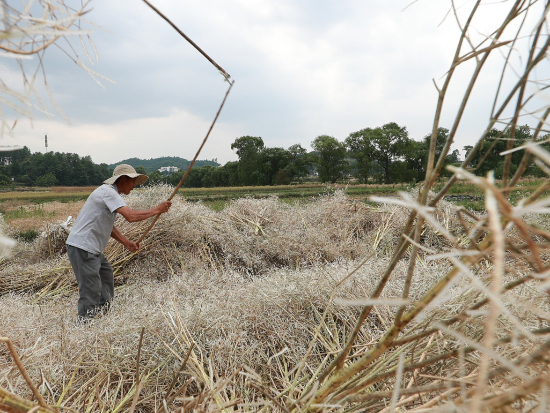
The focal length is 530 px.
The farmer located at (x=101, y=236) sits 166.2 in from the camera.
